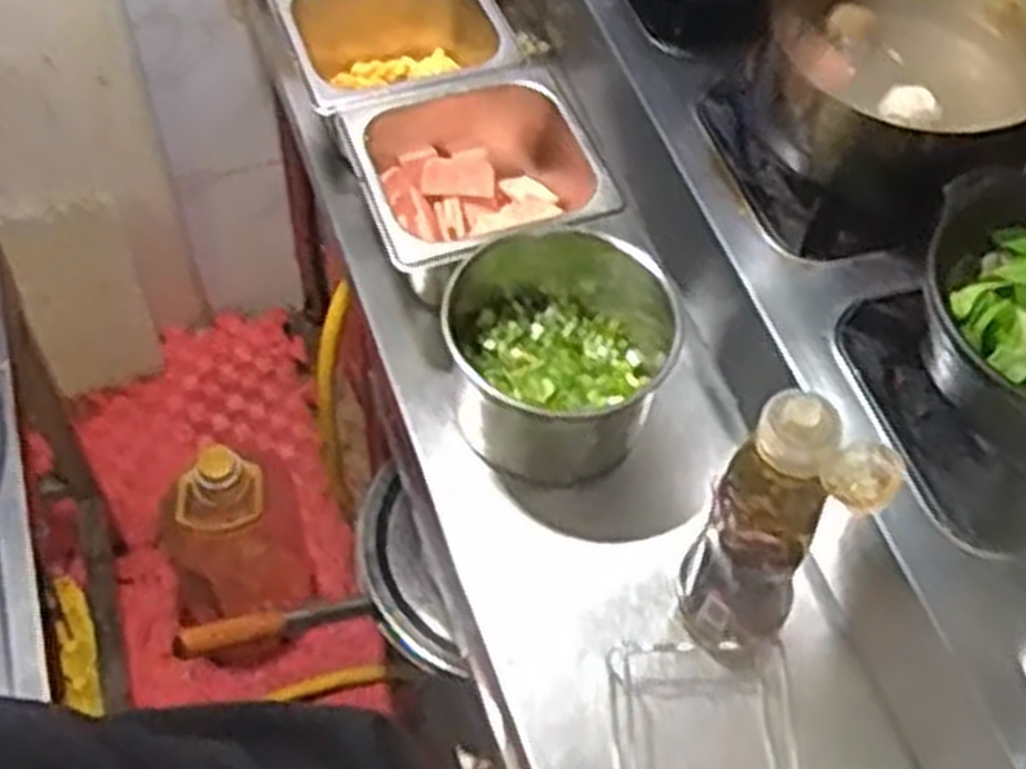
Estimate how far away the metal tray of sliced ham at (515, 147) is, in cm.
89.1
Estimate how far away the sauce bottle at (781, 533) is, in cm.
65.0
